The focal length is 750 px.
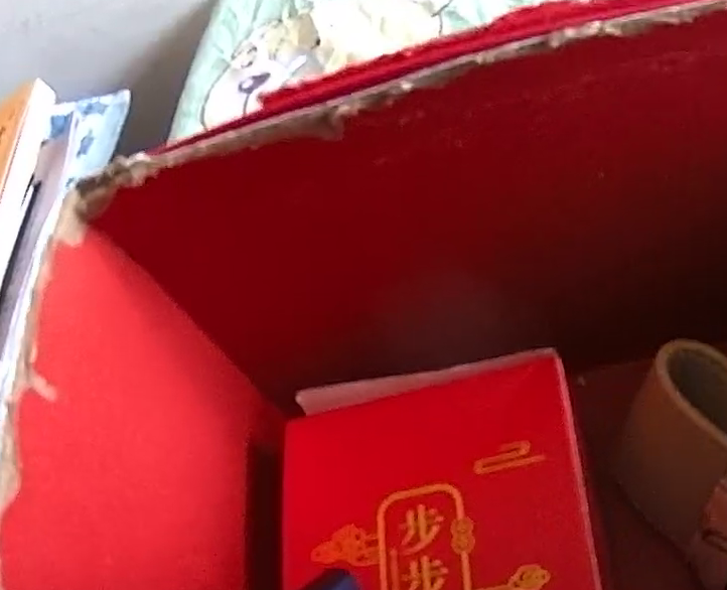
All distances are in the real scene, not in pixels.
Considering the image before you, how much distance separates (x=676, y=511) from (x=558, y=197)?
3.28 inches

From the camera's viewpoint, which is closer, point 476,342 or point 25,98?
point 476,342

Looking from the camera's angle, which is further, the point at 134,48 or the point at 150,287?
the point at 134,48

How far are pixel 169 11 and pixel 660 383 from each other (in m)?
0.534

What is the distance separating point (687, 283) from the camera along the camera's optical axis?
18.4 centimetres

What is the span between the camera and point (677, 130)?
0.147 metres

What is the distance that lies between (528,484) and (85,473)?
9.8 centimetres

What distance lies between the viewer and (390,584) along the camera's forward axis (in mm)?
165

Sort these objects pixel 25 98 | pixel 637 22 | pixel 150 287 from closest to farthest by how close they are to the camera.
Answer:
1. pixel 637 22
2. pixel 150 287
3. pixel 25 98

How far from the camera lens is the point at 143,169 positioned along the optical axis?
15.7 cm

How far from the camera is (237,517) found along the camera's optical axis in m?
0.192

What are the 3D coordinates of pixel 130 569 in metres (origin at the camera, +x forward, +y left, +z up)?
(0.145, 0.051, -0.054)

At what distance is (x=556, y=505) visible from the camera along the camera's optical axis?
15.9 cm

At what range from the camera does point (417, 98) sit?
0.145 m

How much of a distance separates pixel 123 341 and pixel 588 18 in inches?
4.74

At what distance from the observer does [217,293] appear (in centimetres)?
19.0

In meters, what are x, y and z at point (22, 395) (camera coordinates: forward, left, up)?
(0.132, 0.066, -0.016)

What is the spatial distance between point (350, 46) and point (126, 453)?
29.6 centimetres

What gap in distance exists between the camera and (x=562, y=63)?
0.448 ft

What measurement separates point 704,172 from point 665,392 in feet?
0.175

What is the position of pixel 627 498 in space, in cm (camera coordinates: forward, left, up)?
(19.3, -7.2, -5.6)

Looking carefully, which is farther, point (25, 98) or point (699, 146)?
point (25, 98)

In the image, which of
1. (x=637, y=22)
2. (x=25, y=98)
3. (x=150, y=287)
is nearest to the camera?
(x=637, y=22)
